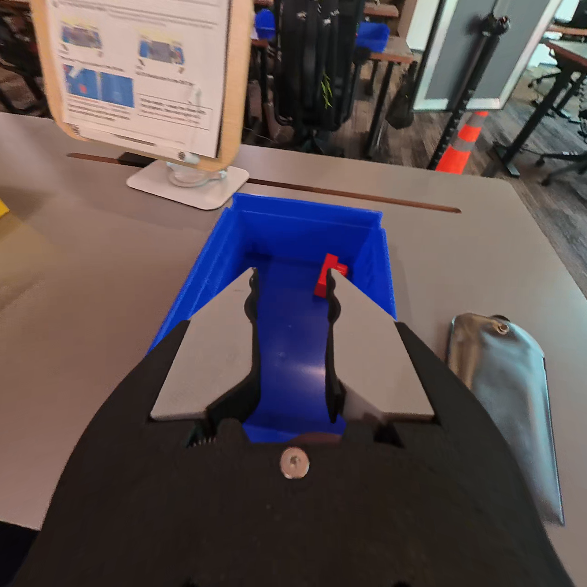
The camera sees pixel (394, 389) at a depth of 2.7in.
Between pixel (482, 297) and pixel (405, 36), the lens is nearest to pixel (482, 297).
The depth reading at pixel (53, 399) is 10.8in.
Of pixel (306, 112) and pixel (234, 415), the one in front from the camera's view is pixel (234, 415).
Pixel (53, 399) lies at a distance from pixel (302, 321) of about 11.8in.
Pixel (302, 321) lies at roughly 13.7in from the camera.
